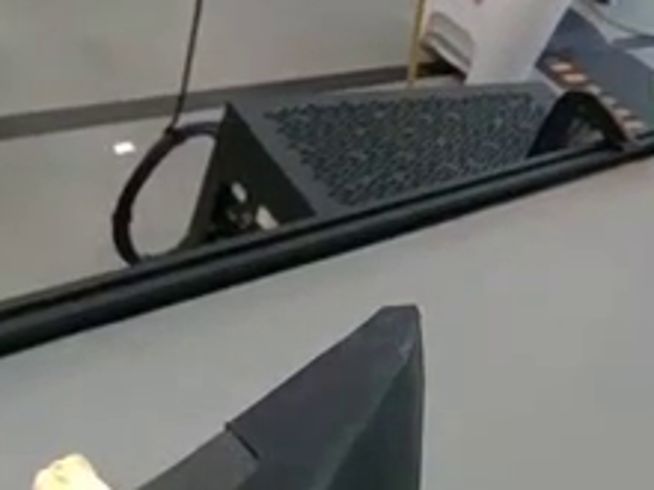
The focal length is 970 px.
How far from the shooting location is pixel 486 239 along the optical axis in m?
0.660

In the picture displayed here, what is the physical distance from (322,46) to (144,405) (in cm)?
214.9

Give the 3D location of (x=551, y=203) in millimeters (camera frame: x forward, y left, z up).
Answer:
(726, -173, 32)

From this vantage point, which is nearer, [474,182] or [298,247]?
[298,247]

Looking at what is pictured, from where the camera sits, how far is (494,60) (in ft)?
8.468

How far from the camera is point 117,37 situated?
2.278 m

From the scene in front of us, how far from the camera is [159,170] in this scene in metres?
1.744

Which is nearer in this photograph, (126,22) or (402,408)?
(402,408)

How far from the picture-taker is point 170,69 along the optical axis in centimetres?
223.8

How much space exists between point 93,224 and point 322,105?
2.245 ft

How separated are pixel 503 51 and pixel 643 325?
2.027 metres

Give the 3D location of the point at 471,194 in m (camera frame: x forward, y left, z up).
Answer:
(0.678, -0.104, 0.036)

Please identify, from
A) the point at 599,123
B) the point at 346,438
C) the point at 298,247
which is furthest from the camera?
the point at 599,123

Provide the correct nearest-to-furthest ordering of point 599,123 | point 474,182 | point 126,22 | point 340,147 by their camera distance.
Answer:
point 474,182, point 599,123, point 340,147, point 126,22

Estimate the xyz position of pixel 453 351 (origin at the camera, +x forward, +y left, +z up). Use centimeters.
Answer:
(56.5, -7.6, -6.2)

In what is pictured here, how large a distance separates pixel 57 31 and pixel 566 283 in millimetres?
1820

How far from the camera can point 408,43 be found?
8.837 ft

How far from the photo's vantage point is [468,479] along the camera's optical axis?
1.632ft

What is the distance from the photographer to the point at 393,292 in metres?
0.588

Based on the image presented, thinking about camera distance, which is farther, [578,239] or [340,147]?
[340,147]

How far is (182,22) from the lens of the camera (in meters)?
2.410

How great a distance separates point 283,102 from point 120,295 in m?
0.763

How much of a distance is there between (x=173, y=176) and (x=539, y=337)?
1.239 meters
